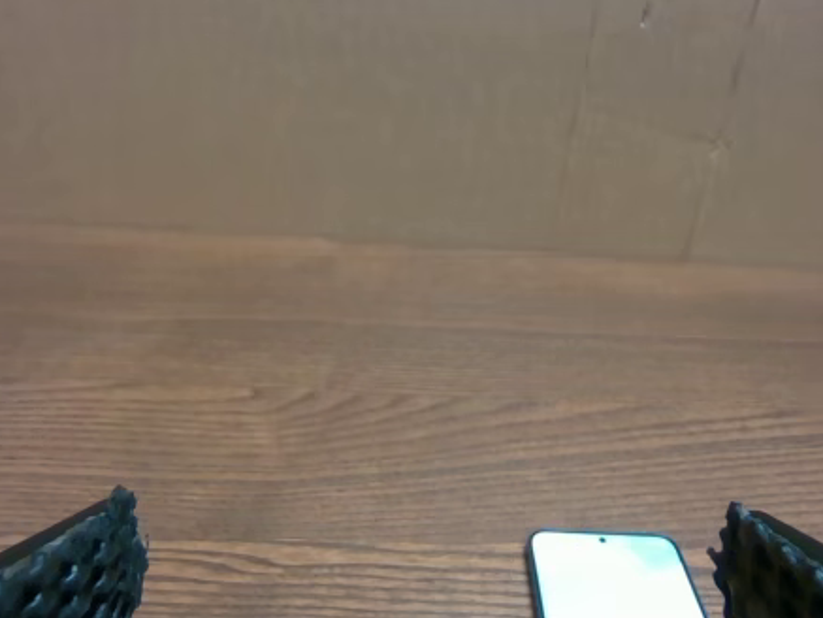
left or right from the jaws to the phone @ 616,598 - Right
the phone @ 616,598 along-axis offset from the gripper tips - 0.123 metres
